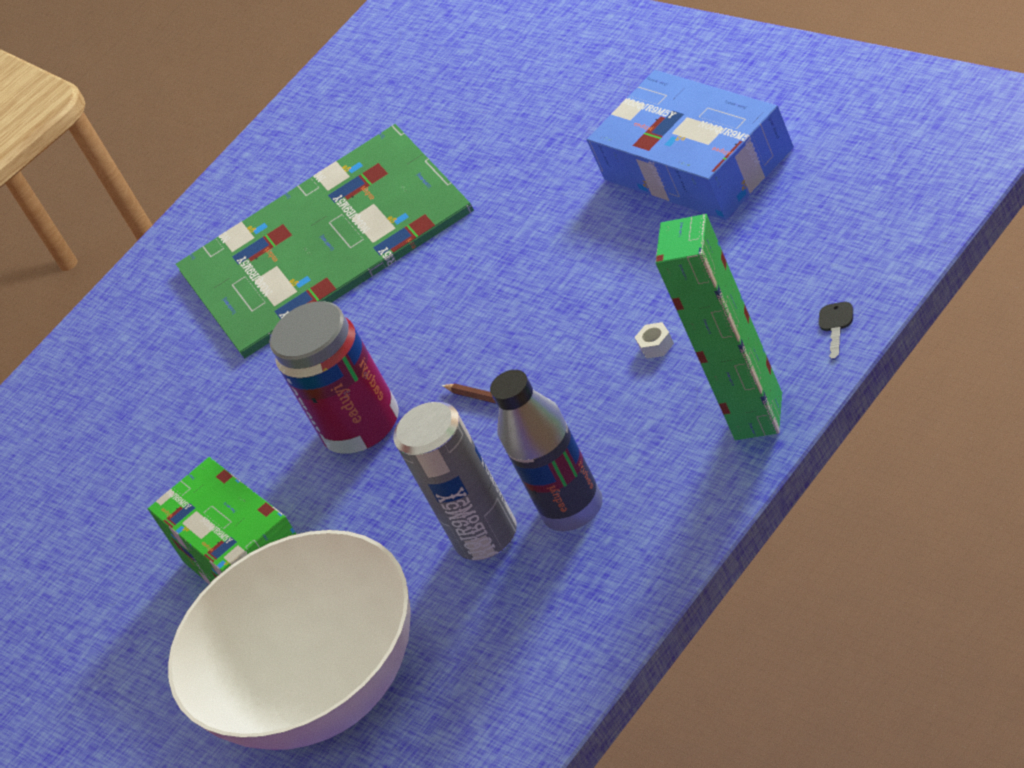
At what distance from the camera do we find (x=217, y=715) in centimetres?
207.6

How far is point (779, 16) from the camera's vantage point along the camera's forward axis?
12.604 feet

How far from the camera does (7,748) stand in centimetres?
218.2

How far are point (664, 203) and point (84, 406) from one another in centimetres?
55.2

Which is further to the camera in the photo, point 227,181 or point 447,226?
point 227,181

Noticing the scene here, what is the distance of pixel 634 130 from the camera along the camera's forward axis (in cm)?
236.3

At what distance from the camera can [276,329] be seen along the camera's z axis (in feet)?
7.329

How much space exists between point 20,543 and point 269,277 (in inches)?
13.06

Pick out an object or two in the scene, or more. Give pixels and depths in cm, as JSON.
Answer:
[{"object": "box", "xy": [216, 520], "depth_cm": 217.4}, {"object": "bowl", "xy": [293, 641], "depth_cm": 213.9}]

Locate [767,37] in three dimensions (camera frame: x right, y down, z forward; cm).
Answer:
(23.1, -31.3, 246.9)

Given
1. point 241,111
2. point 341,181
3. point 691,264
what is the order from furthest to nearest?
point 241,111, point 341,181, point 691,264

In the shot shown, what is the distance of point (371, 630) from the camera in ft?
6.935

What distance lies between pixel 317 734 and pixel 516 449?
261mm

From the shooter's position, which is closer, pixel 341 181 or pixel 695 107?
pixel 695 107

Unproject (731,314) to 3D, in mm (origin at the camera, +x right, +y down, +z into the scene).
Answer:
(164, -52, 2039)

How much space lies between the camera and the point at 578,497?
6.910 feet

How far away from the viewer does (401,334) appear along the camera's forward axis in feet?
7.756

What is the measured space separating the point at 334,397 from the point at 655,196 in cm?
34.9
